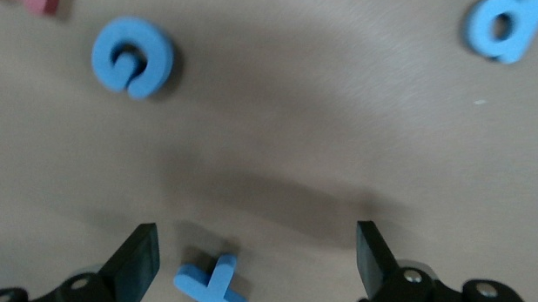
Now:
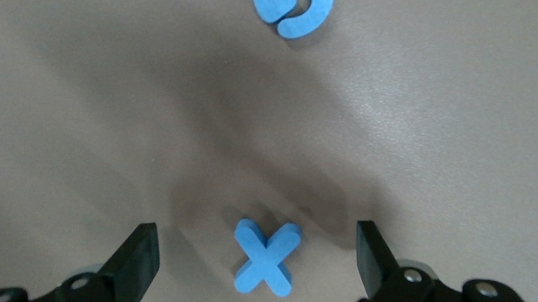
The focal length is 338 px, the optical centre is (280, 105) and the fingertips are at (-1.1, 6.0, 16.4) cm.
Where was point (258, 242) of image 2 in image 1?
[197, 284]
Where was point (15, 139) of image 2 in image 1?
out of view
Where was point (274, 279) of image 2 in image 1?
out of view
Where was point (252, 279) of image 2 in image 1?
out of view
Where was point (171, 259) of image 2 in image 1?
out of view
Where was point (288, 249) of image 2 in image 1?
[226, 281]
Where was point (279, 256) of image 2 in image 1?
[221, 289]
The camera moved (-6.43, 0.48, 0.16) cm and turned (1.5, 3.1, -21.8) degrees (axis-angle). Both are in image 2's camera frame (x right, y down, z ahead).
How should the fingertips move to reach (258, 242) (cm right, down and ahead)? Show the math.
In image 1: (197, 284)
Lens distortion: small
Without the rotation = (197, 284) rotated by (-1.5, -3.1, 21.8) degrees = (112, 250)
Disparity in x = 112 − 258 = -146 px
Pixels from centre = 112 − 280 = -168 px
Depth = (focal length × move right − pixels from centre × move ahead) / disparity = (338 × (-6.43) − (-168) × 0.16) / (-146) = (-2173.34 − (-26.88)) / (-146) = -2146.46 / (-146) = 14.7 cm
Right of the camera = (x − centre x) × depth / focal length = (258 − 280) × 14.7 / 338 = -1.0 cm
Down from the camera = (y − centre y) × depth / focal length = (242 − 105) × 14.7 / 338 = 6.0 cm
From the fingertips = (right, down, depth) − fingertips = (-1.0, 6.0, 14.7) − (-1.1, 6.0, 16.4) = (0.1, 0.0, -1.7) cm
Between the fingers? yes
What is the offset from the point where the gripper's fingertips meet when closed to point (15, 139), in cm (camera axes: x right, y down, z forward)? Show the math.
In image 1: out of view, so can't triangulate
Estimated depth ≈ 14.9 cm
Right of the camera ≈ -11.8 cm
Down from the camera ≈ 1.6 cm
From the fingertips = (right, down, depth) − fingertips = (-11.8, 1.6, 14.9) − (-1.1, 6.0, 16.4) = (-10.7, -4.4, -1.5) cm
Between the fingers? no
